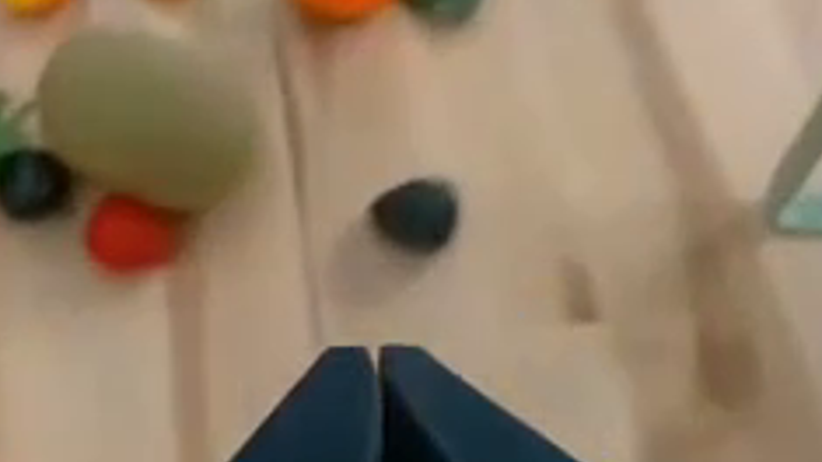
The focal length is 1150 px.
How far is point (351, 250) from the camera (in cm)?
36.2
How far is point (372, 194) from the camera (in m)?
0.370
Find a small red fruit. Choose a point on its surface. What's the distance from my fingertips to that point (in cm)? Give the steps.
Where the fingertips would meet: at (399, 412), depth ≈ 10.9 cm
Small red fruit: at (134, 236), depth ≈ 35.1 cm
Forward = object depth − fingertip depth = 35.1 − 10.9 = 24.2 cm
Right of the fingertips ≈ -5.8 cm
Down from the fingertips ≈ -1.3 cm
Distance = √(forward² + right² + down²) = √(24.2² + (-5.8)² + (-1.3)²) = 24.9 cm
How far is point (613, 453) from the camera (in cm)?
33.1
